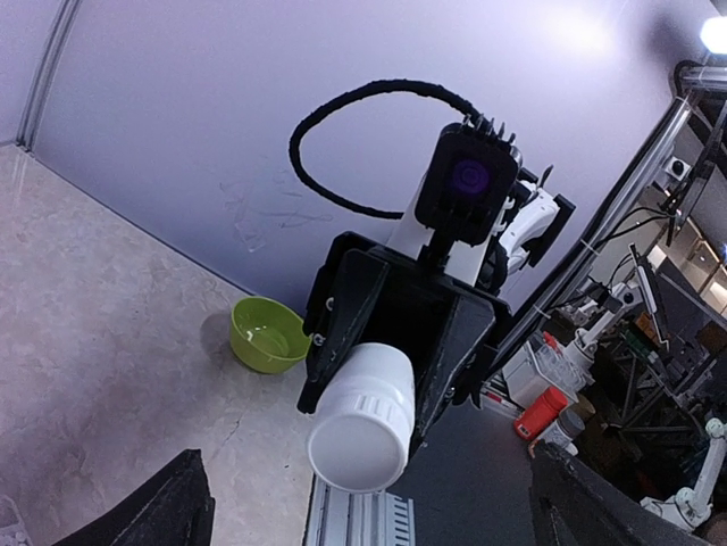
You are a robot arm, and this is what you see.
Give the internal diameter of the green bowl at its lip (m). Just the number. 0.09
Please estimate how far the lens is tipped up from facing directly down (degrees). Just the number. 68
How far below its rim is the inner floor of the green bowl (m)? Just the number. 0.04
